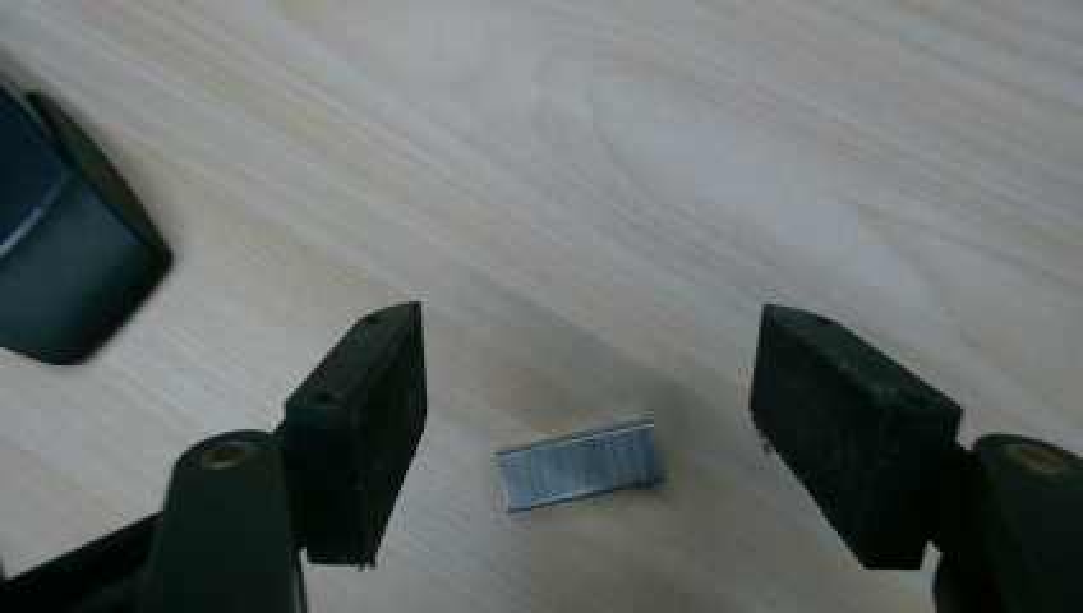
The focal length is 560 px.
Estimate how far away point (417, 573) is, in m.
0.12
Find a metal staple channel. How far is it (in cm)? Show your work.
Pixel: (558, 471)
Opposite edges: (501, 482), (656, 450)
Apparent span = √((656 − 501)² + (482 − 450)²) = 158 px
True span ≈ 3.3 cm
Distance from the camera = focal length × true span / apparent span = 560 × 3.3 / 158 = 11.7 cm
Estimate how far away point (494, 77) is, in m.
0.14
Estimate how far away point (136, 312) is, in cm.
14.0
